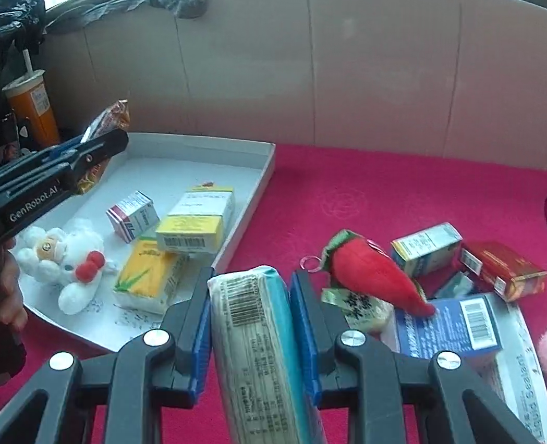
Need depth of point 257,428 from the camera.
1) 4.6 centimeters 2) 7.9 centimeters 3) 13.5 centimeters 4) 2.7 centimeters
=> 2)
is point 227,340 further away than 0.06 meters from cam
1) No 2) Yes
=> 2)
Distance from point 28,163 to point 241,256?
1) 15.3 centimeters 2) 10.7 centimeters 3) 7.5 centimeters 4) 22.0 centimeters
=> 4)
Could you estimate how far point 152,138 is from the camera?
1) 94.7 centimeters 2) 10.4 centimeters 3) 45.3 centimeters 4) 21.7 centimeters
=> 3)
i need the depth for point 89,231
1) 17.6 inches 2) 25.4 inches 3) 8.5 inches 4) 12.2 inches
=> 4)
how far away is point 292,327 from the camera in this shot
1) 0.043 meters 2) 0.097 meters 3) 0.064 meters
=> 2)
